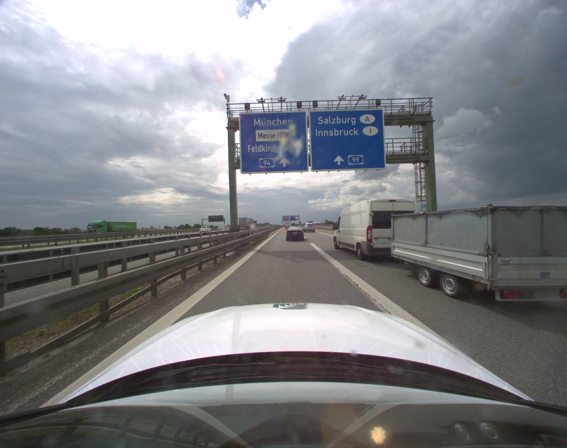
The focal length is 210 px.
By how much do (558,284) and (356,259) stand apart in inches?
242

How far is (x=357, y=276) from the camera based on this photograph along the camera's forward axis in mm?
6060

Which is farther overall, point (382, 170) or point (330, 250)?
point (382, 170)

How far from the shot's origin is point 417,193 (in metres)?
16.7

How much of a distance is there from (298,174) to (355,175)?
3975mm

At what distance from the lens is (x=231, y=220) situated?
15.2 meters

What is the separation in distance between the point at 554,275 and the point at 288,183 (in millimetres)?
12983

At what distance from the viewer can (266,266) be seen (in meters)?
7.65

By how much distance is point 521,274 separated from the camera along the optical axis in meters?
2.97

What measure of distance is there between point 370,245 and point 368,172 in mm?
8801

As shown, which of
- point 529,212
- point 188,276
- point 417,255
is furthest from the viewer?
point 188,276

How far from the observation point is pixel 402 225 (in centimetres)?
583

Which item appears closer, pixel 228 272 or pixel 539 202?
pixel 539 202

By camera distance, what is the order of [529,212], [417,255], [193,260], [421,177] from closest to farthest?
[529,212], [417,255], [193,260], [421,177]

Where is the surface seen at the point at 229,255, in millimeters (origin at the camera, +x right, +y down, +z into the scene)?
(-2906, 1632, 10686)

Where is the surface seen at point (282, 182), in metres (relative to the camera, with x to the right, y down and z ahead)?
(-0.32, -2.81, 15.02)

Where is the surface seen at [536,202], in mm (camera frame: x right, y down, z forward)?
(3392, -268, 2893)

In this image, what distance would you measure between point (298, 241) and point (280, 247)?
5.46 metres

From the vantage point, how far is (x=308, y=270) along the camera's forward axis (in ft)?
22.9

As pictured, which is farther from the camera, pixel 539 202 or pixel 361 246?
pixel 361 246

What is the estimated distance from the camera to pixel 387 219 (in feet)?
21.0

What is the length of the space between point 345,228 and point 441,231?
6.21 meters

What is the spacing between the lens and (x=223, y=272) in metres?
6.84
